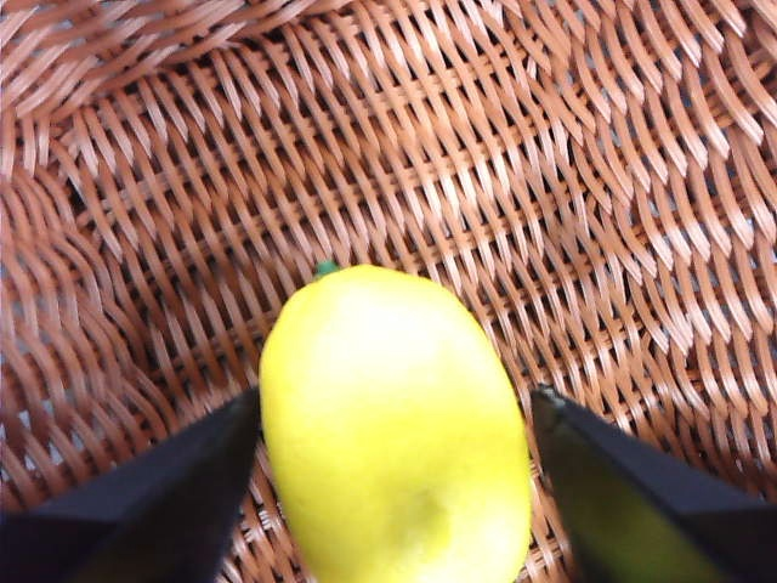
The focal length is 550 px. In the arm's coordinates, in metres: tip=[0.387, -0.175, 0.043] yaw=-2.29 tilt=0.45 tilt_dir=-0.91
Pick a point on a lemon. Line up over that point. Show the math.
Lemon: pixel (396, 425)
Going straight down, the gripper lands at: (397, 403)
Error right in the picture ≈ -0.002 m
Error up in the picture ≈ -0.001 m
Picture right, in the arm's axes = (cos(yaw), sin(yaw)) = (cos(-2.29), sin(-2.29)) = (-0.659, -0.752)
Picture up, in the arm's axes = (-sin(yaw), cos(yaw)) = (0.752, -0.659)
Move = error right * picture right + error up * picture up = -0.002 * (-0.659, -0.752) + (-0.001) * (0.752, -0.659) = (0.001, 0.002) m
Target = tip + move = (0.387, -0.175) + (0.001, 0.002) = (0.388, -0.173) m
Length of the move = sqrt(0.001^2 + 0.002^2) = 0.002 m
Lined up already (within 0.02 m)? 0.002 < 0.02, so yes
